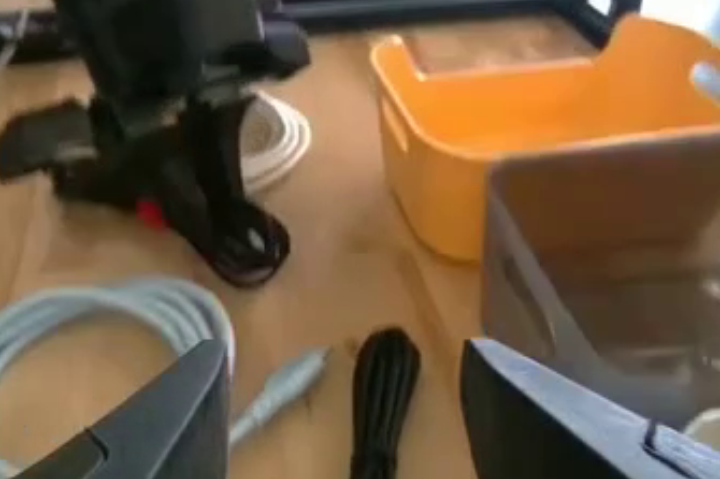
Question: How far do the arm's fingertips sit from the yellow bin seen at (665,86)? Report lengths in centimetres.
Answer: 40.8 cm.

